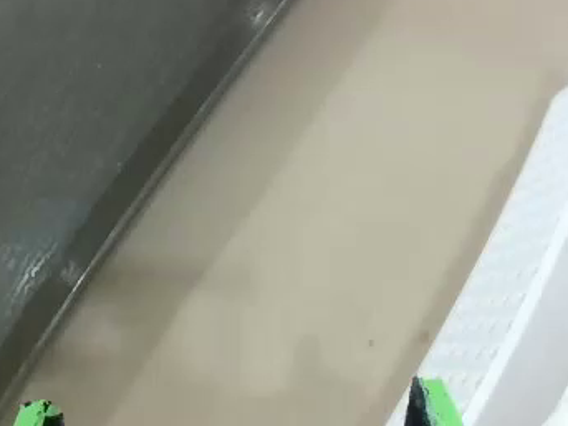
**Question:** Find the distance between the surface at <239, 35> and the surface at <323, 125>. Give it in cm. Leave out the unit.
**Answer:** 5.5

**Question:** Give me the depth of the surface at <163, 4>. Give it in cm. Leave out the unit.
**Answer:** 25.8

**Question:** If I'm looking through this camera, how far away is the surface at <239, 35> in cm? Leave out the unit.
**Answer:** 26.0

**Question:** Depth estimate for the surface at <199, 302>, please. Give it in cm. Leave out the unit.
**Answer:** 24.2

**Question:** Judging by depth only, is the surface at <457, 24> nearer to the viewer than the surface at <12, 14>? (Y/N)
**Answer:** N

